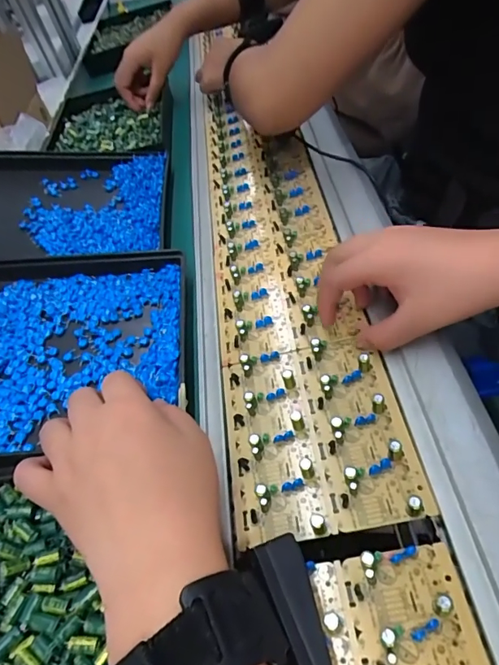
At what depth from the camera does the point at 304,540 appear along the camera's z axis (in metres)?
0.272

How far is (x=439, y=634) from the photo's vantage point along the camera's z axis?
23.2 cm

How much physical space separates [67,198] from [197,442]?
392mm

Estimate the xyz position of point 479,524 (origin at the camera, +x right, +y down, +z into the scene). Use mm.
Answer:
(123, 103, 246)

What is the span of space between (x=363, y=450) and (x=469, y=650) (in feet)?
0.372

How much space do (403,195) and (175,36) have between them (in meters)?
0.380

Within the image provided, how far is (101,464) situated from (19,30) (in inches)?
57.94

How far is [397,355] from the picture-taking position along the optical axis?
1.079 ft

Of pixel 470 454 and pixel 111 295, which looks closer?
pixel 470 454

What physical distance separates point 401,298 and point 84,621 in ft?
0.865

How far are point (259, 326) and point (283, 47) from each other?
237mm

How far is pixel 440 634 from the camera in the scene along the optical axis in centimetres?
23.1

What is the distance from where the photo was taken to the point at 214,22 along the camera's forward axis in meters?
0.652

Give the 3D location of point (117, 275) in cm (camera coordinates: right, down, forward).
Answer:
(-12.1, -5.3, 42.2)

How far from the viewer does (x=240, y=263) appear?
448 millimetres

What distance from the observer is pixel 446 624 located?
23.3 cm

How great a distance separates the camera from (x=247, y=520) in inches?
11.35

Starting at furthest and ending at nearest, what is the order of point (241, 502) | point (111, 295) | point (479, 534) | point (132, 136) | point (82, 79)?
point (82, 79), point (132, 136), point (111, 295), point (241, 502), point (479, 534)

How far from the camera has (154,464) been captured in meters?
0.223

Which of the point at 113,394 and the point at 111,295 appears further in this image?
the point at 111,295

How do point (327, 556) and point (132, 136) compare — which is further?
point (132, 136)

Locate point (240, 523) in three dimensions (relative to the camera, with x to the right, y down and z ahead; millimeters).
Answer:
(-6, 120, 289)

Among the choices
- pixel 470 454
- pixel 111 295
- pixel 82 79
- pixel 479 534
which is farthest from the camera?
pixel 82 79
